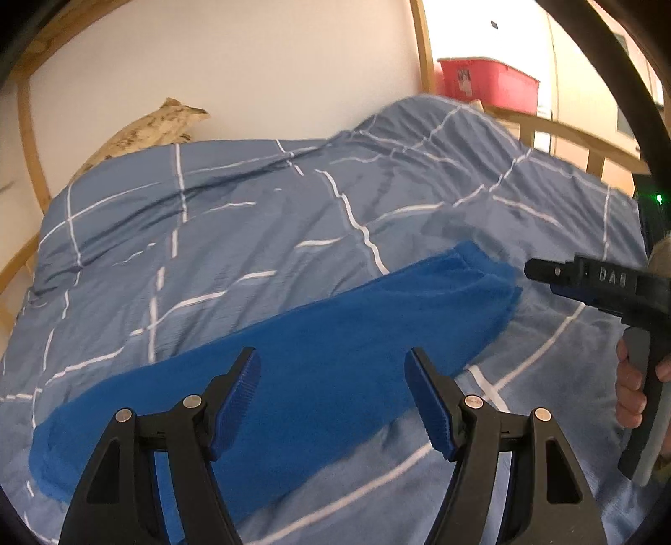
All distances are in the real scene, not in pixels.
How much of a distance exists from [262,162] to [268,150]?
0.08m

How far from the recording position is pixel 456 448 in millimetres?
59

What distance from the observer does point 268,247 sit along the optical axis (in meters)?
0.35

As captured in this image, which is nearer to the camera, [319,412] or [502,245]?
[319,412]

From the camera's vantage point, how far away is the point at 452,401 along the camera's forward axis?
2.92 inches

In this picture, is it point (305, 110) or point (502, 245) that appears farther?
point (305, 110)

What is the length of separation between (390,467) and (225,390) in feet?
0.48

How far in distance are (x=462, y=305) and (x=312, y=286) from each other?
0.17 meters

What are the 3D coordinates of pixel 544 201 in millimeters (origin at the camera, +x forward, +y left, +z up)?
(376, -439, 174)

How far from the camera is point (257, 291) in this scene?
0.30m

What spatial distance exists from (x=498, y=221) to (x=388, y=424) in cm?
34.5

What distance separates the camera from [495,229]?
0.32 meters

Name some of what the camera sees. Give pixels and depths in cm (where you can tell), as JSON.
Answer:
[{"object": "red plastic storage box", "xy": [487, 80]}, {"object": "beige mottled cushion", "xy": [147, 130], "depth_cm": 47.1}, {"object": "pale wall", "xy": [252, 63]}, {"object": "bright blue fleece pants", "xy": [294, 356], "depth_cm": 23.3}]

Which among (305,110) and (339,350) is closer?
(339,350)

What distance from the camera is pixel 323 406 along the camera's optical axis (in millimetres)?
191

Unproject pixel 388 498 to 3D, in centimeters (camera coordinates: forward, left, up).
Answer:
(13.3, -4.0, -15.0)

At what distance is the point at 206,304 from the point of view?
0.29 m

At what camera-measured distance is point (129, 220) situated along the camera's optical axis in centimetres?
47.5
